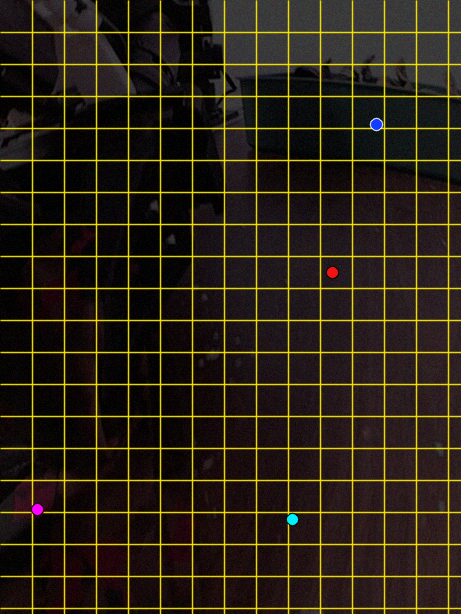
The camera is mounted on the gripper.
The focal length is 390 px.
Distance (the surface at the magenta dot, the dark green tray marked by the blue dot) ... 15.1 in
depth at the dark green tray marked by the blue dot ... 12.9 in
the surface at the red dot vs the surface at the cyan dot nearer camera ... the surface at the cyan dot
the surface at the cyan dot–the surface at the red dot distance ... 5.3 in
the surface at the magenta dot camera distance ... 3.6 in
